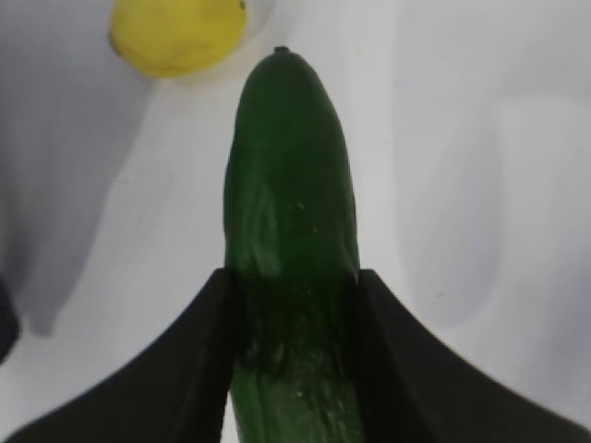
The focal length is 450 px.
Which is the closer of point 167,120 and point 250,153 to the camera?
point 250,153

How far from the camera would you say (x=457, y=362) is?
0.252 ft

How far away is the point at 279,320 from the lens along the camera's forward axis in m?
0.102

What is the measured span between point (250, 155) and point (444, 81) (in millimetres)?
174

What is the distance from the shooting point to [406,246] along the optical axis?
0.253m

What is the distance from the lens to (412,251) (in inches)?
9.94

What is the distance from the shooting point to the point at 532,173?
24.3 cm

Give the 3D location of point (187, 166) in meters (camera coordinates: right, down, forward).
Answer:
(-0.064, -0.022, 0.266)

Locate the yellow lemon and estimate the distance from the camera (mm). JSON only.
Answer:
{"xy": [175, 31], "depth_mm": 239}

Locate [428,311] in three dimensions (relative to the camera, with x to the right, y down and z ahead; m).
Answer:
(0.073, 0.060, 0.254)

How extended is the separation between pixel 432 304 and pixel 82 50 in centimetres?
24.9

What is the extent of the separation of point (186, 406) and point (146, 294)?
226 millimetres

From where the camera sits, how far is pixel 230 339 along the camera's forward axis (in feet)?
0.331

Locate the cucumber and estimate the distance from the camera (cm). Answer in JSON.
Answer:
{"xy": [291, 174], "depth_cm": 10.5}

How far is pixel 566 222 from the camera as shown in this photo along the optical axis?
24.1 centimetres

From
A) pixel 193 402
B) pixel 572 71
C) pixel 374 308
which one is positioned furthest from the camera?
pixel 572 71

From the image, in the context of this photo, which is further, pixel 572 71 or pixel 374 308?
pixel 572 71

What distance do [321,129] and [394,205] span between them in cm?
15.0

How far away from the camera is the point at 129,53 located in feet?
0.812
